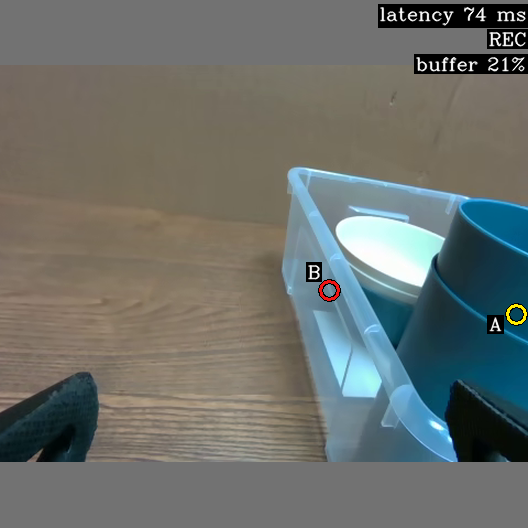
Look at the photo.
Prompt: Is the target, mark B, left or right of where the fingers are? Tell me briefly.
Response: Mark B? right.

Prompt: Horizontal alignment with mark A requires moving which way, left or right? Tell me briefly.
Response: Should be right.

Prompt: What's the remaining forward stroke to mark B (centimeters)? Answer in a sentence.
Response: Mark B is 18.2 cm ahead.

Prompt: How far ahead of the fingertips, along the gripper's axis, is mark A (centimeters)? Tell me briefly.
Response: Roughly 4.8 cm.

